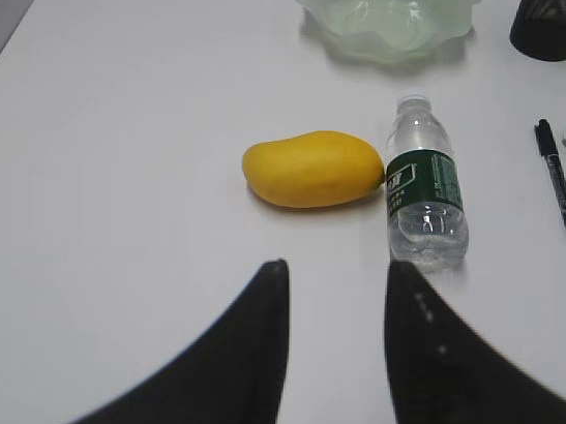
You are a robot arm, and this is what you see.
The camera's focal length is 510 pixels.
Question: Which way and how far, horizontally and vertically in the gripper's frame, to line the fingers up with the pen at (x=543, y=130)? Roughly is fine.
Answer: Go 21 cm right and 8 cm down.

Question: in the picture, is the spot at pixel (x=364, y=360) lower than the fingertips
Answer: Yes.

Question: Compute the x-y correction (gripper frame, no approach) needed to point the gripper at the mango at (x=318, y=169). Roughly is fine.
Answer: Go 1 cm left and 8 cm down.

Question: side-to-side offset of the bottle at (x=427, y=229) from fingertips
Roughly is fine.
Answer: Estimate: 7 cm right.

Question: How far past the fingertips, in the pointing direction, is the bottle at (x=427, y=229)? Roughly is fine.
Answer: That'd be 23 cm.

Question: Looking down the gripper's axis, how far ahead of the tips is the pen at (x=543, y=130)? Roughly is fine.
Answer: 38 cm forward.

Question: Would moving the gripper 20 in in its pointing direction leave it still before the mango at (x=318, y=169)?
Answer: no

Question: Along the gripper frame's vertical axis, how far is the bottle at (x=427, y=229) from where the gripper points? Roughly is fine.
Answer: Shift 10 cm down.

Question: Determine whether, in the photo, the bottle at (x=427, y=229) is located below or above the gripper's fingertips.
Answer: The bottle at (x=427, y=229) appears above the gripper's fingertips in the photo.

